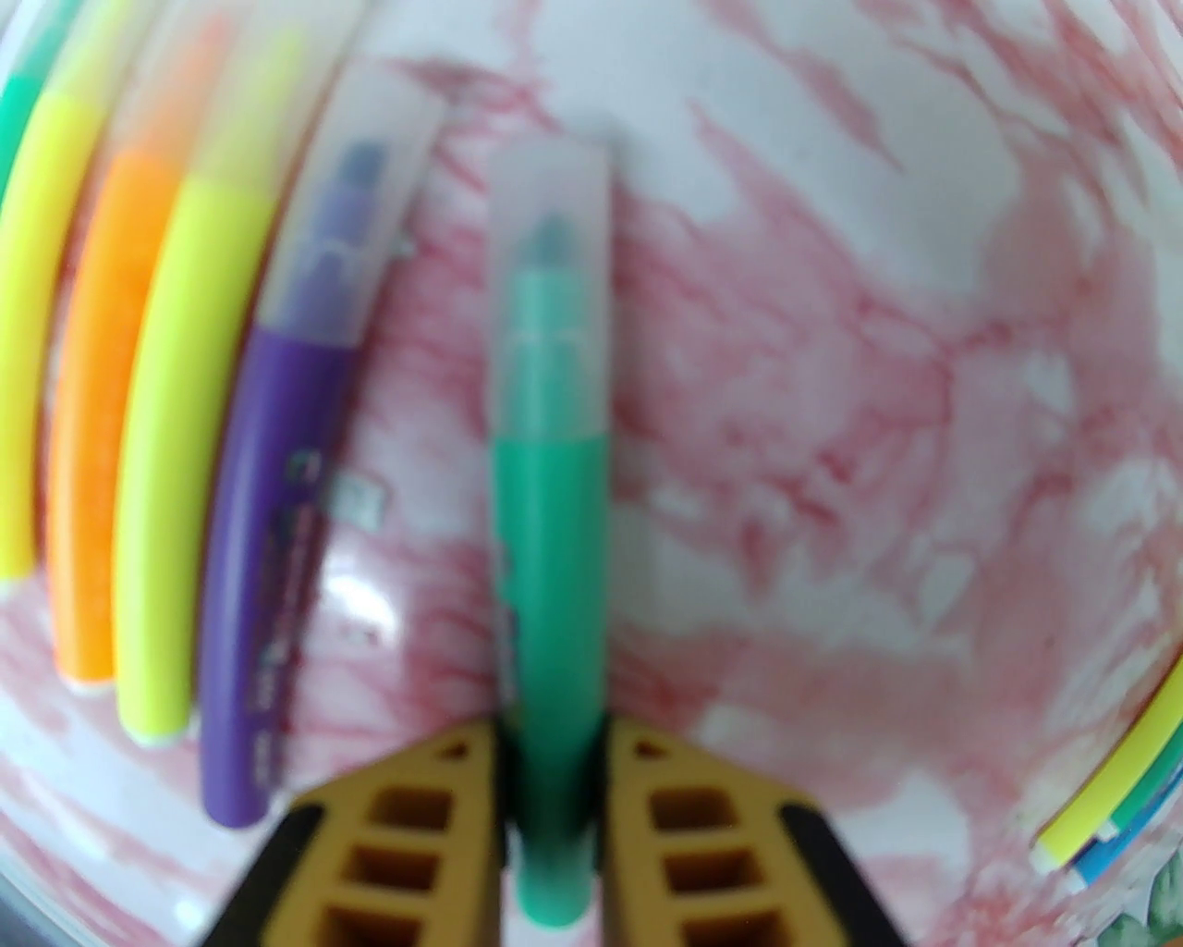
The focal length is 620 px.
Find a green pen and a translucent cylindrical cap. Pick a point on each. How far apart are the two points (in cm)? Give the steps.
Green pen: at (548, 392), depth ≈ 7.0 cm
Translucent cylindrical cap: at (380, 126), depth ≈ 7.1 cm
Gap across the image ≈ 4.3 cm
Depth gap = 7.1 - 7.0 = 0.1 cm
Total distance = √(gap across the image² + depth gap²) = √(4.3² + 0.1²) = 4.3 cm
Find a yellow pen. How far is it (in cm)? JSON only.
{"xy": [289, 51], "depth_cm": 7.3}
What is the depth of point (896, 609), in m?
0.089
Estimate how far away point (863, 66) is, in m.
0.072
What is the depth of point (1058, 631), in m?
0.090
